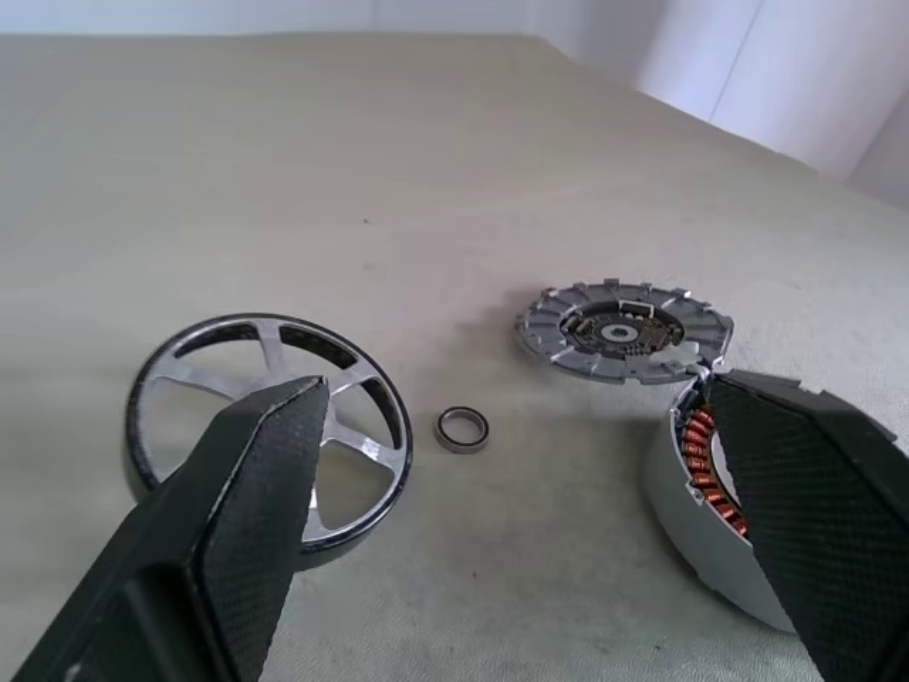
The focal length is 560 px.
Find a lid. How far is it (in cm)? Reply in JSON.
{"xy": [611, 333], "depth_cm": 24.6}
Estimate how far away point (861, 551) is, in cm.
6.5
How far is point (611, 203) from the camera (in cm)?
39.0
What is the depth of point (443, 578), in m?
0.16
